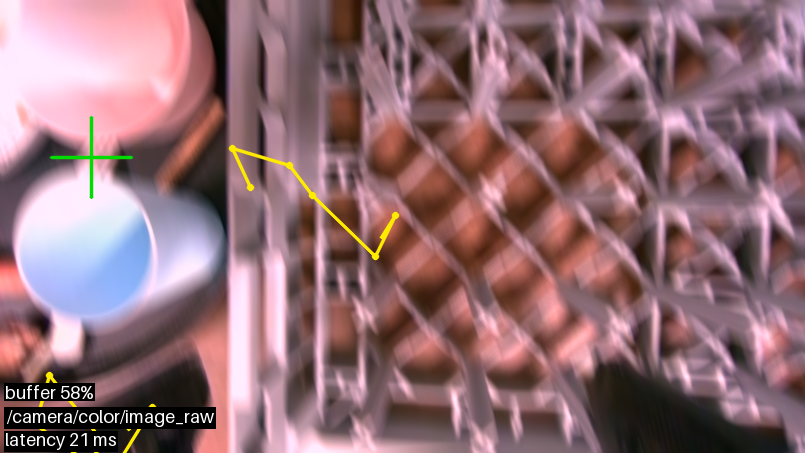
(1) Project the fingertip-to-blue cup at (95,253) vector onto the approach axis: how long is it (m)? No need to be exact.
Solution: 0.14 meters in the pointing direction.
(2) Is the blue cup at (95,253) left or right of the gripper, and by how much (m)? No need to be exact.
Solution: 0.18 meters left, roughly.
